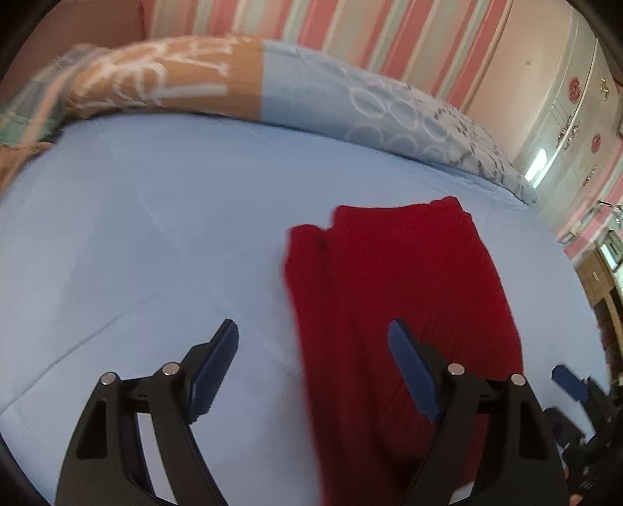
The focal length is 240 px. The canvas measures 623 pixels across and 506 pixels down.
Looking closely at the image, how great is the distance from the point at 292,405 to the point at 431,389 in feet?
0.41

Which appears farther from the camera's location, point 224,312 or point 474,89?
point 474,89

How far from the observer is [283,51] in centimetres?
40.0

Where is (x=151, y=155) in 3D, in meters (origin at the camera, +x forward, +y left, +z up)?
(0.296, 0.256, 0.160)

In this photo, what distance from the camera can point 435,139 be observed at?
1.647ft

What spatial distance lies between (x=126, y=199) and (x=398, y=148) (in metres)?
0.55

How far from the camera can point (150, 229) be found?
216mm

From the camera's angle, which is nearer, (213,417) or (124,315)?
(213,417)

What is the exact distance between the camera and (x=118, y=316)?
15.1cm

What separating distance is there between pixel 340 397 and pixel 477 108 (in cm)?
186.6

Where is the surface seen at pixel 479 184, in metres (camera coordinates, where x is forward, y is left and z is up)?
(0.597, -0.524, 0.224)

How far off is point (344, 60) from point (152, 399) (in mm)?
1538

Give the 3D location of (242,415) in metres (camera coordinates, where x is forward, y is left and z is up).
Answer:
(0.138, 0.049, -0.114)

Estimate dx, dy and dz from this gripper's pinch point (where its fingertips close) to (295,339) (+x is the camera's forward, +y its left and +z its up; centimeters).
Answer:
(5.9, 1.4, -3.4)

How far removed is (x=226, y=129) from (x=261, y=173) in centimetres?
17.1

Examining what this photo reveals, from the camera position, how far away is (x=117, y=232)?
198 millimetres

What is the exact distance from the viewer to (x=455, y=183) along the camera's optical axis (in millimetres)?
535

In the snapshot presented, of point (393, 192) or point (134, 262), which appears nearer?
point (134, 262)

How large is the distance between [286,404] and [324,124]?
0.49 metres

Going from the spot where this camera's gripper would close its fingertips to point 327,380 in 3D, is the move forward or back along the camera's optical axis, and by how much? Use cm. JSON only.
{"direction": "forward", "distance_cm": 3.2}

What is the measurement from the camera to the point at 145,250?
0.653 ft

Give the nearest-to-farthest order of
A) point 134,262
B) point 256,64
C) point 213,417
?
point 213,417 → point 134,262 → point 256,64

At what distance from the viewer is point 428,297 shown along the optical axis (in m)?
0.19

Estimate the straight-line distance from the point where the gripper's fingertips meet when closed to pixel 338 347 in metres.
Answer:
0.06

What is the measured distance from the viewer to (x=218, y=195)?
276 mm

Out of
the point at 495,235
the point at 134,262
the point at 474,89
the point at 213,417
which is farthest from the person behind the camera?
the point at 474,89

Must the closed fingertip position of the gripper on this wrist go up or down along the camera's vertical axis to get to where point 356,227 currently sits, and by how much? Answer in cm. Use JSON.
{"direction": "up", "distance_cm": 6.5}
